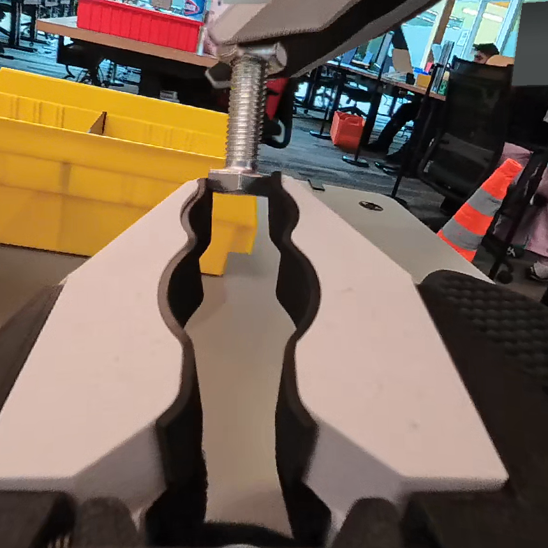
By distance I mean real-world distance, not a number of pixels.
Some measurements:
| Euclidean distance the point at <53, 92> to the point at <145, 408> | 53.5 centimetres |
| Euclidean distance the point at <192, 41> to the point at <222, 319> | 157.9 centimetres |
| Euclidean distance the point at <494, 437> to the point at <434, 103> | 410.6 centimetres |
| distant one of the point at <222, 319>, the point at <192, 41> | the point at <192, 41> |
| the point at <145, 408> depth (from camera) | 7.2 centimetres |
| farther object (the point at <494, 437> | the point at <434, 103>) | the point at <434, 103> |
